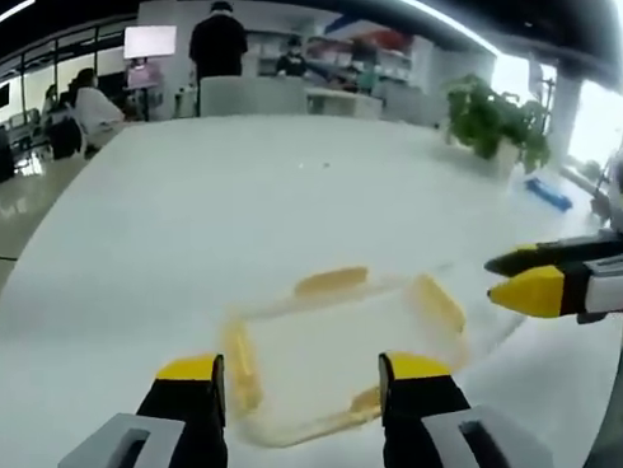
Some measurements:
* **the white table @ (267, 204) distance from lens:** 35 centimetres
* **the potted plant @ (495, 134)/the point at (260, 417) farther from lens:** the potted plant @ (495, 134)
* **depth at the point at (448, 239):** 32 centimetres
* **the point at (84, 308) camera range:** 16 centimetres
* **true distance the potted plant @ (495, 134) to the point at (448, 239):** 52 centimetres
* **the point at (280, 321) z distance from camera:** 20 centimetres
